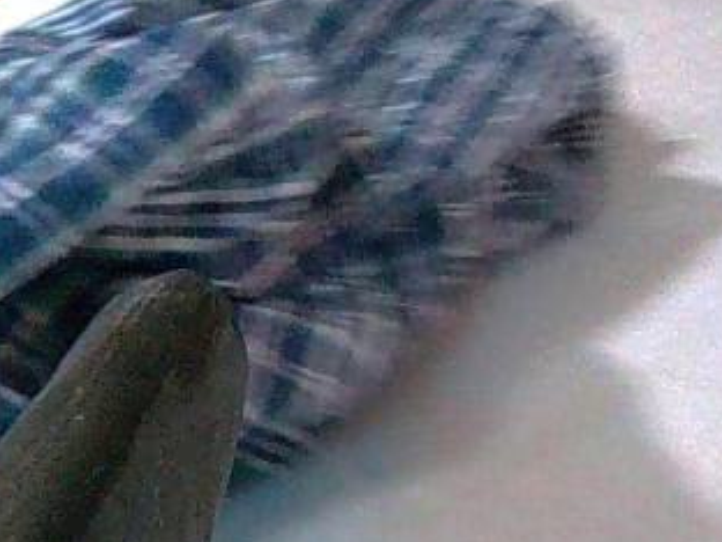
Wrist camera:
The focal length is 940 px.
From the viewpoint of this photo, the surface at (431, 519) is 9.2 inches away.
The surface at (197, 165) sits 9.2 inches from the camera.
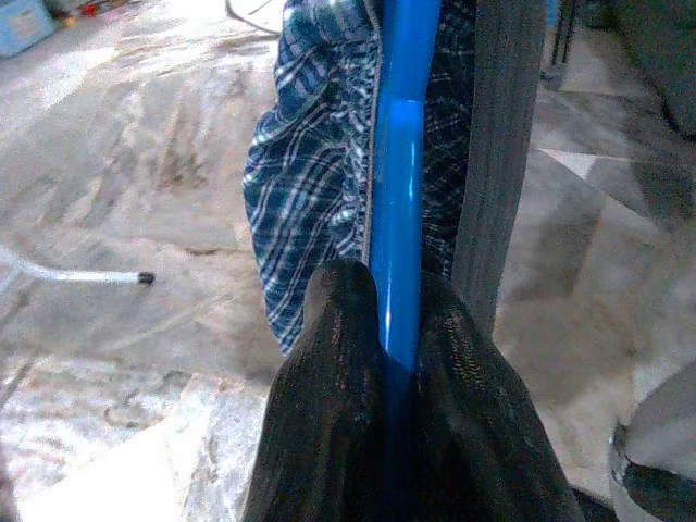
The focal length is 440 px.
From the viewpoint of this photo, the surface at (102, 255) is 41.2 inches away.
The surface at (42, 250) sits 42.3 inches from the camera.
